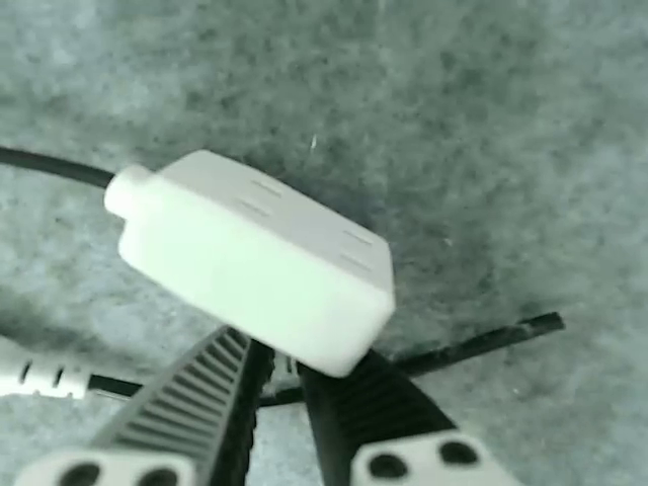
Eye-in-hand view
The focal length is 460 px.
**Question:** What distance separates point (585, 81) from the camera?
**Answer:** ~0.106 meters.

**Question:** Give the depth of point (589, 47) relative to the camera.
**Answer:** ~0.102 meters.

**Question:** distance from camera to point (270, 70)?
**Answer:** ~0.105 meters.

**Question:** Where along the depth axis is point (130, 16), counting from the camera?
**Answer:** ~0.098 meters.

